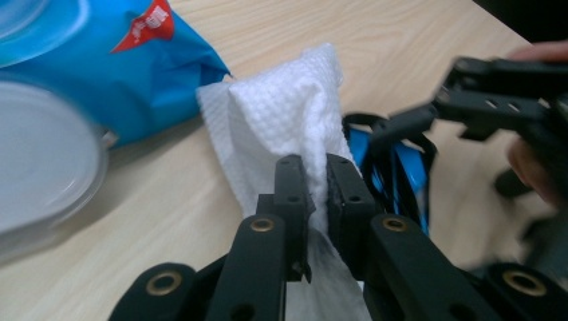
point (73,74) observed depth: 11.7 centimetres
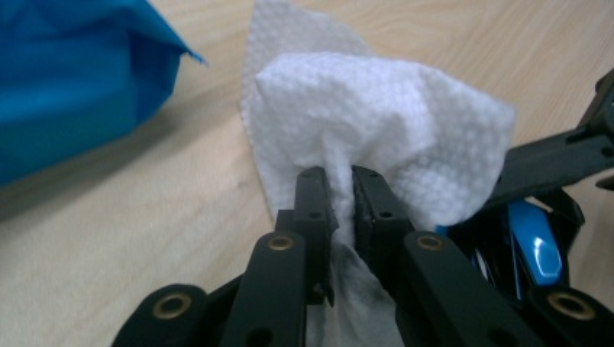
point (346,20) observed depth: 16.6 centimetres
